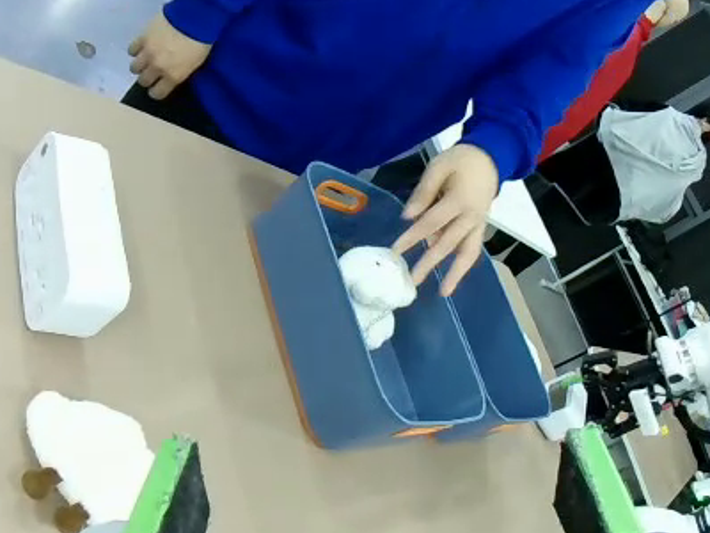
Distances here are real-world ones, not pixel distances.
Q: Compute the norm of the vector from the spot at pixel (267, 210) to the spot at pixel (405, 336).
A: 221 millimeters
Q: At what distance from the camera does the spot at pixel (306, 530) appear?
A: 509 millimeters
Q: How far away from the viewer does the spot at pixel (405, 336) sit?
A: 760 millimeters
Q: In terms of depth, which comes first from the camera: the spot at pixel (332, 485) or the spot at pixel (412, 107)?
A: the spot at pixel (332, 485)
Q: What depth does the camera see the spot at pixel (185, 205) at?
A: 612 millimeters
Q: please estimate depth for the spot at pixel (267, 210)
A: 721 millimeters
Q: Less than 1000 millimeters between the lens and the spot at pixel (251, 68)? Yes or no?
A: yes
